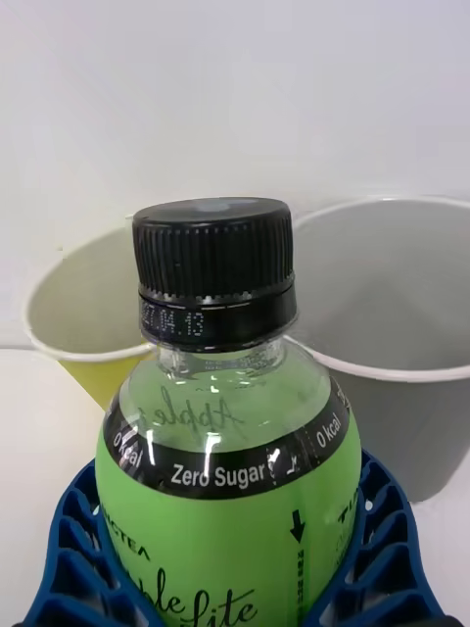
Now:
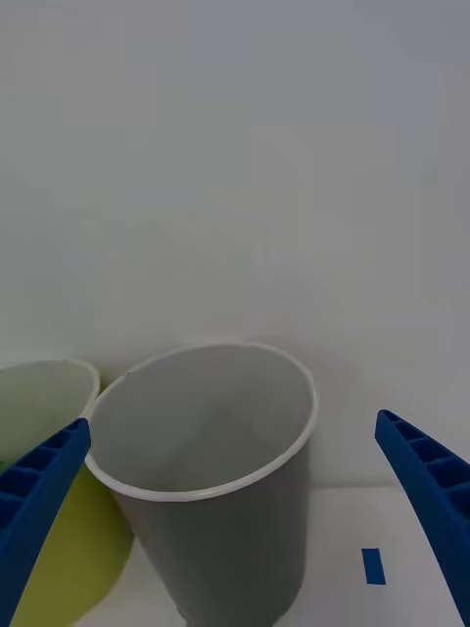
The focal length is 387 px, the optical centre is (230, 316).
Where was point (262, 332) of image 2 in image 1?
[453, 182]
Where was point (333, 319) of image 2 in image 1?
out of view
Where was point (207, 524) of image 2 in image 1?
[421, 406]
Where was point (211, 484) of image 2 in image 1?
[350, 359]
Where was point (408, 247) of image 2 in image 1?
out of view
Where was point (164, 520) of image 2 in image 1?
[369, 398]
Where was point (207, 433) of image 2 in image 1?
[356, 305]
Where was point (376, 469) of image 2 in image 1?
out of view
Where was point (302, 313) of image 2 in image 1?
out of view
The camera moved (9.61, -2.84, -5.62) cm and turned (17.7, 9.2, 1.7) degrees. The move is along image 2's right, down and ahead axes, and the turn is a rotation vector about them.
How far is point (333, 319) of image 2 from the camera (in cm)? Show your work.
Match in image 1: out of view, so can't triangulate
Depth by eye: about 41.0 cm
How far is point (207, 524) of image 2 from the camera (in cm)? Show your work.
Match in image 1: (421, 406)
Lens distortion: small
Corrected for the turn = (421, 406) rotated by (-17.7, -9.2, -1.7) degrees = (371, 530)
Parallax in x = 371 - 207 = 164 px
Pixels from centre = 371 - 230 = 141 px
Depth = (focal length * move right - pixels from centre * move ahead) / parallax = (387 * 9.61 - 141 * (-5.62)) / 164 = (3719.07 - (-792.42)) / 164 = 4511.49 / 164 = 27.5 cm
